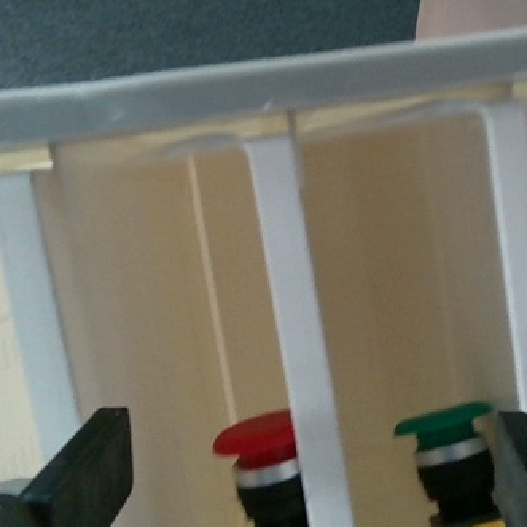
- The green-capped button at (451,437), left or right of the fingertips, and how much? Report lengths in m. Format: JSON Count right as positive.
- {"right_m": 0.047}
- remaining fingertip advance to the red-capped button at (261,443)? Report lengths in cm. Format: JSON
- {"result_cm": 4.7}
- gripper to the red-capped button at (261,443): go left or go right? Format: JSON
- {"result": "left"}
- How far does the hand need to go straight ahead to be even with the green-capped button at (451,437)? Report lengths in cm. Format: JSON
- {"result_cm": 6.0}
